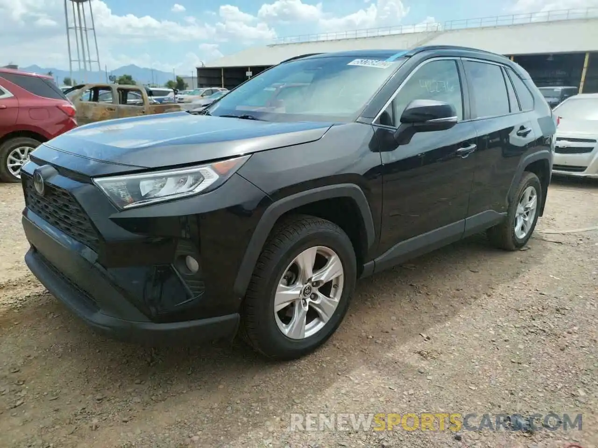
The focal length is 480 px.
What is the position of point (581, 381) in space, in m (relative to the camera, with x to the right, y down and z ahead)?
(1.54, 0.86, 2.60)

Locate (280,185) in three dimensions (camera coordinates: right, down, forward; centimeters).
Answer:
(-9, -19, 234)

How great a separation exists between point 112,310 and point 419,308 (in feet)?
7.00

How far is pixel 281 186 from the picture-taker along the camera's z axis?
2.34m

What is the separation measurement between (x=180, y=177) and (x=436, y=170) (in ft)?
5.95

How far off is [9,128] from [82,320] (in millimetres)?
5995

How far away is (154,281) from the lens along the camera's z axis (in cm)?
212

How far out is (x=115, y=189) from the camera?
2.12 meters

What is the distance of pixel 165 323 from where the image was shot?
216cm

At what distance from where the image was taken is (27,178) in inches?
111

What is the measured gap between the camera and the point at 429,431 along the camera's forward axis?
2201 mm

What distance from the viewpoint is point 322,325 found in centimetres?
277

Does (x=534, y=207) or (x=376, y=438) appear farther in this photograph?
(x=534, y=207)

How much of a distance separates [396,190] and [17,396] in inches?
92.0

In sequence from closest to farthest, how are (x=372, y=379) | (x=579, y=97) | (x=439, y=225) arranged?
1. (x=372, y=379)
2. (x=439, y=225)
3. (x=579, y=97)

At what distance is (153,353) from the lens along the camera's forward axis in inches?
108

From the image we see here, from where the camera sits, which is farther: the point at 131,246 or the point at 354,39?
the point at 354,39

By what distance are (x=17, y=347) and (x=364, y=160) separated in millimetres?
2281

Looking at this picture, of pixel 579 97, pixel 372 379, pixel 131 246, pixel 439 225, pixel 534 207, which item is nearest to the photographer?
pixel 131 246

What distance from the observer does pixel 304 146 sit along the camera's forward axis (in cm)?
251

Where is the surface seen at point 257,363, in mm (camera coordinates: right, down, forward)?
(-235, 786, 2668)

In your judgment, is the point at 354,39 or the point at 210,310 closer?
the point at 210,310

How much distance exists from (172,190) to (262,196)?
417 millimetres
